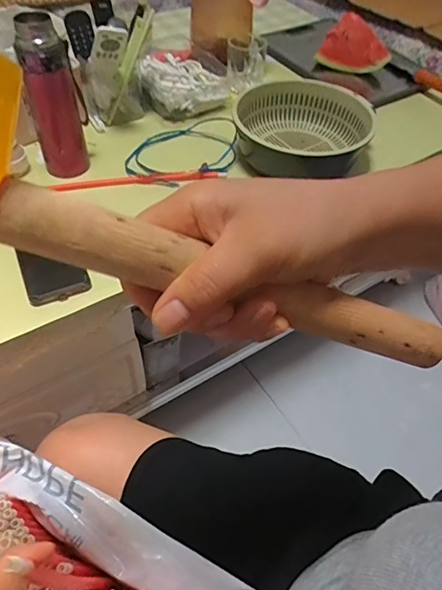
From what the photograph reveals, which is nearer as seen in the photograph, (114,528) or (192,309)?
(192,309)

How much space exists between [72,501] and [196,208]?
340 millimetres

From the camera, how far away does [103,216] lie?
19.8cm

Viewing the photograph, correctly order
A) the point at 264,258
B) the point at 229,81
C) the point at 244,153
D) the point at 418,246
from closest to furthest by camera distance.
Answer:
the point at 264,258 < the point at 418,246 < the point at 244,153 < the point at 229,81

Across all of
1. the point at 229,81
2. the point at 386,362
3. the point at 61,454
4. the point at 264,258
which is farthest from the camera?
the point at 386,362

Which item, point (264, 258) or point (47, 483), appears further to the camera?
point (47, 483)

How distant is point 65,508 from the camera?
1.390 feet

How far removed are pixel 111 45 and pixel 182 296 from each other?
656mm

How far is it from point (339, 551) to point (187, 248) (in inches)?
13.50

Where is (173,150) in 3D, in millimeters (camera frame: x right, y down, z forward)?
(-81, -245, 773)

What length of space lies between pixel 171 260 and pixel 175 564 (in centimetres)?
32.3

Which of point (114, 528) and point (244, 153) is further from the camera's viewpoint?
point (244, 153)

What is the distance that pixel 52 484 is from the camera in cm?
43.3

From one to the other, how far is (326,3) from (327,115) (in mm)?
975

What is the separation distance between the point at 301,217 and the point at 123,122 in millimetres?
738

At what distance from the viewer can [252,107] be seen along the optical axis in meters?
0.766

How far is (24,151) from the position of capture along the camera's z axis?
72.2cm

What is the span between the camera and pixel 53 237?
0.624 feet

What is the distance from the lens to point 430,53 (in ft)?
4.523

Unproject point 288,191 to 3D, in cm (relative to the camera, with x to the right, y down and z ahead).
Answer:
(3.2, -4.9, 21.5)

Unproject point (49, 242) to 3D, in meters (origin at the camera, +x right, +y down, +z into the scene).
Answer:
(-0.072, -0.022, 0.191)

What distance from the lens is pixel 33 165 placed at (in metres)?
0.737

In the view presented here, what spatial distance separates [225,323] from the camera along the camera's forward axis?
0.219m
